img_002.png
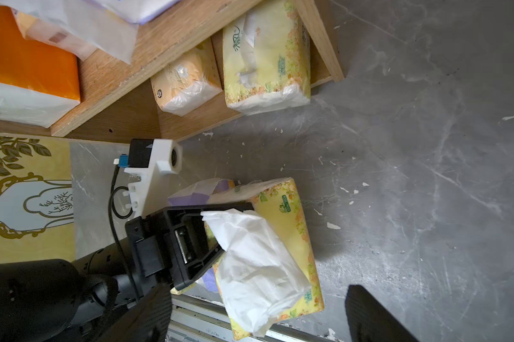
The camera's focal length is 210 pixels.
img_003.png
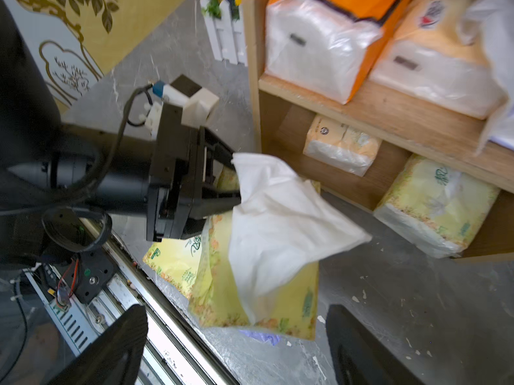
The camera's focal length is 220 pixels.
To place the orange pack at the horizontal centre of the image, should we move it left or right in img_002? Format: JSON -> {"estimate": "right"}
